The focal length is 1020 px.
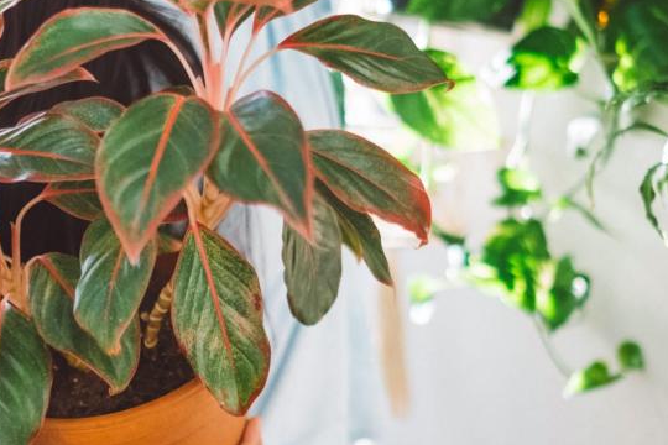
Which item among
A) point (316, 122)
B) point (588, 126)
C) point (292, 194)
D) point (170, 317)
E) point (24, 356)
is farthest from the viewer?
point (588, 126)

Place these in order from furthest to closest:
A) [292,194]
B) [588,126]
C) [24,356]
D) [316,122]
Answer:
[588,126] → [316,122] → [24,356] → [292,194]

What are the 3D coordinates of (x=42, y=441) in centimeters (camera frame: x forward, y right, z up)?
(67, -19, -15)

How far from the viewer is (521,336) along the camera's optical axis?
1.63 m

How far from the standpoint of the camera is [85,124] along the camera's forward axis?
593mm

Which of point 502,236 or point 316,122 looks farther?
point 502,236

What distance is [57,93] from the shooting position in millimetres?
861

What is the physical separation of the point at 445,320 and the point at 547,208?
1.50 ft

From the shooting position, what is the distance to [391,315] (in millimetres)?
1836

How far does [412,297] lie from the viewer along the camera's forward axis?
1.46 m

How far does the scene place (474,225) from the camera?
181 cm

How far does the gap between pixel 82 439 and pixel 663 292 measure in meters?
0.83

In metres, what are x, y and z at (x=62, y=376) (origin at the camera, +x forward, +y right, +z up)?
(0.68, -0.18, -0.10)

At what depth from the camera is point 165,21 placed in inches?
34.4

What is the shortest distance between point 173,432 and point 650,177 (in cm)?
42

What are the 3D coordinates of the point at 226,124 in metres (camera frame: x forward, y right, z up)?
(0.48, -0.05, 0.05)

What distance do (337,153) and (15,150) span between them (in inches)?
7.2

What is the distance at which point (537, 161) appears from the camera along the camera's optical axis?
5.01 feet

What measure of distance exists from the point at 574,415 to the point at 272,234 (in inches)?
26.0

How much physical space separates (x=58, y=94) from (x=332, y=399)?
1.49 feet

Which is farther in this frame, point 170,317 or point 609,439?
point 609,439

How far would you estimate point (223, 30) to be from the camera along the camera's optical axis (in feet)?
1.89

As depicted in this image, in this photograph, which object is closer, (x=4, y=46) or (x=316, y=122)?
(x=4, y=46)
